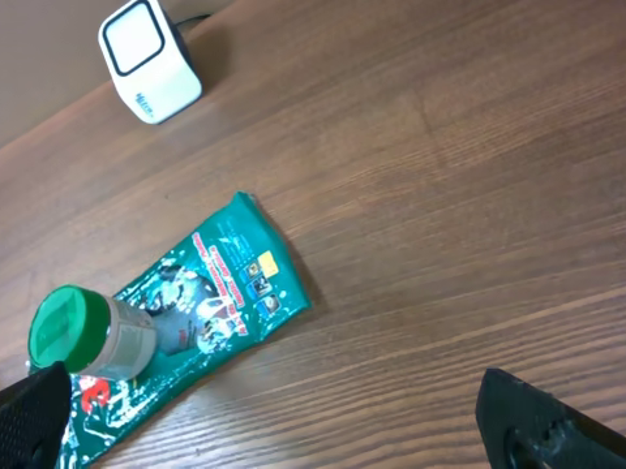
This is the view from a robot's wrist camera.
the yellow label lateral offset from the jaws - Left 0.008m
the green pouch left-right offset from the jaws - Left 0.049m
remaining stroke from fingertips to the green pouch - 0.237m
